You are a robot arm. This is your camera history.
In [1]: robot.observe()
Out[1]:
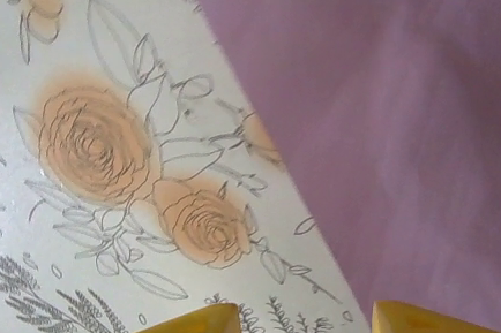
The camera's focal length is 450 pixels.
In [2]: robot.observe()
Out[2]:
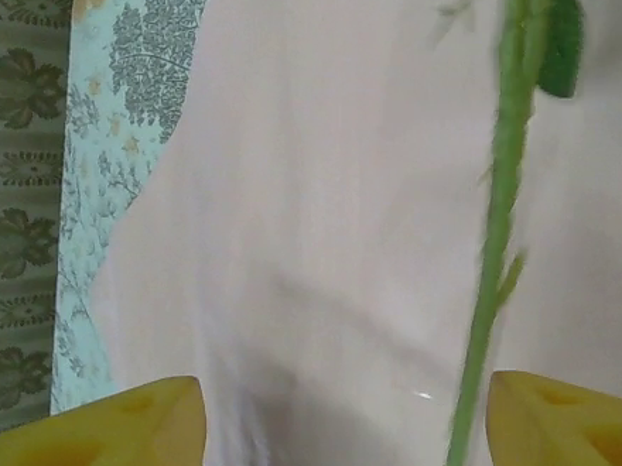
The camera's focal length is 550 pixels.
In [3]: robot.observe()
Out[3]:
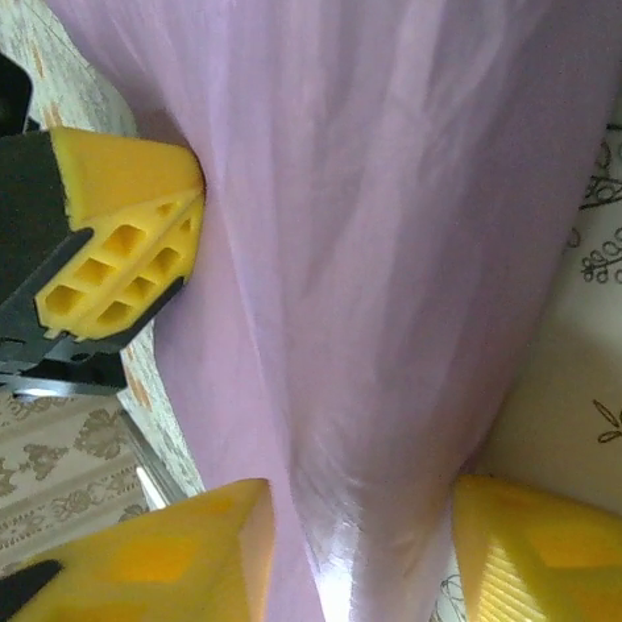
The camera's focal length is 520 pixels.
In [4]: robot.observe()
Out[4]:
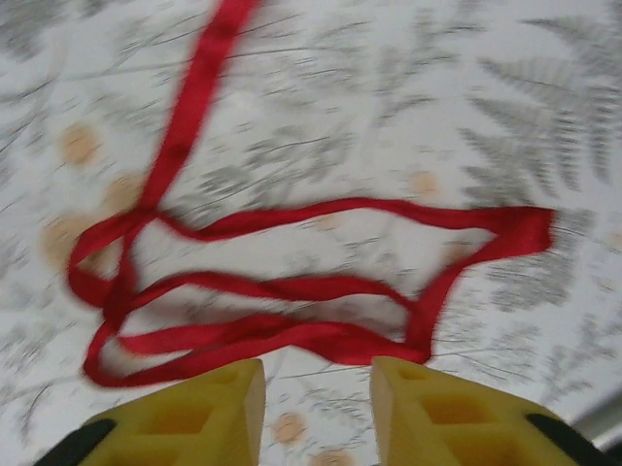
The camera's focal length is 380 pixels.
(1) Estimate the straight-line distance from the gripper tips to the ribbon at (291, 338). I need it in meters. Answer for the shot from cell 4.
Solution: 0.126 metres.
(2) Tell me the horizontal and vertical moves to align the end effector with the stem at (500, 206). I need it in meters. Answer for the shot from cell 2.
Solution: 0.044 metres to the right; 0.003 metres up.
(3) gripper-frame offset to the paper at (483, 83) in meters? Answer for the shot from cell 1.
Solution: 0.042 metres to the right; 0.041 metres up; 0.033 metres forward.
